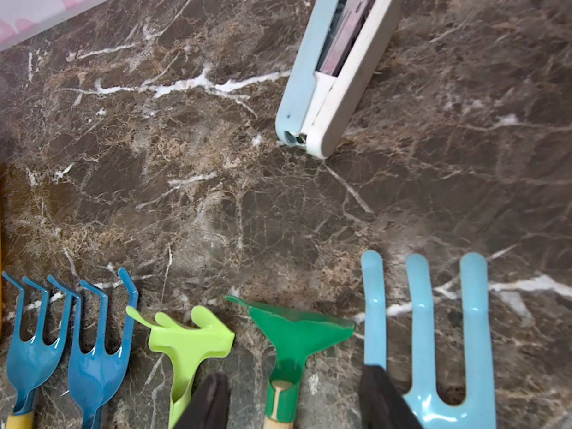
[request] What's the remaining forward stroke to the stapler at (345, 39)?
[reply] Still 6.4 in.
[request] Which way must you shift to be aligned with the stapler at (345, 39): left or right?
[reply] Going by the photo, right.
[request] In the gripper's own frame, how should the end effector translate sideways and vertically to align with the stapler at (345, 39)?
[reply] It's 1.3 in right and 3.7 in up.
